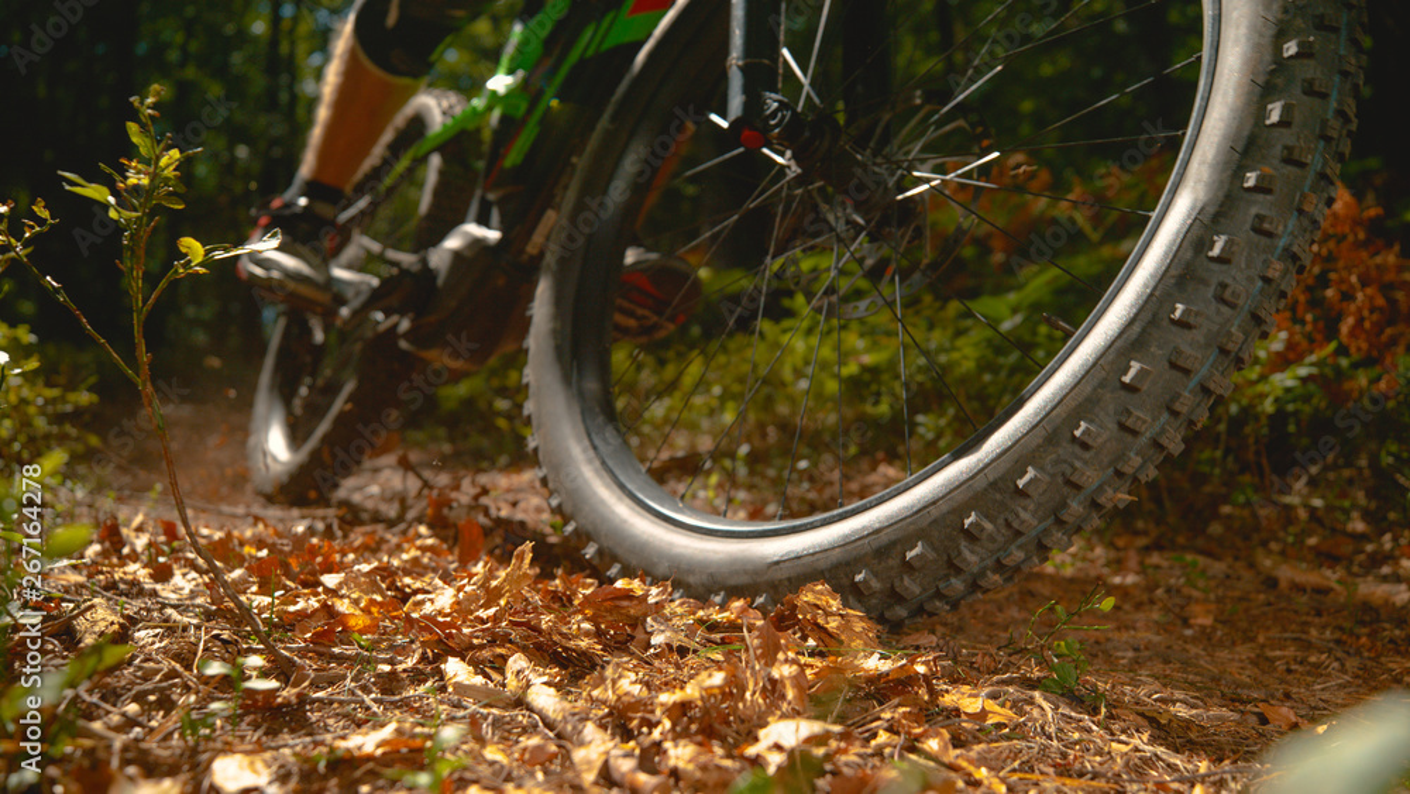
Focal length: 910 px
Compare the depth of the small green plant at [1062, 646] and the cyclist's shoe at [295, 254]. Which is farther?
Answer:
cyclist's shoe
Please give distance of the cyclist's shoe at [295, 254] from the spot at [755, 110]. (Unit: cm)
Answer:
75.0
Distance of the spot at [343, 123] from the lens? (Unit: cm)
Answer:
121.3
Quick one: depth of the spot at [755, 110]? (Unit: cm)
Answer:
72.2
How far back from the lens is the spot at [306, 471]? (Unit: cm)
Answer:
124.9
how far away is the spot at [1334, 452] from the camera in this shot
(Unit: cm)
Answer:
103.9
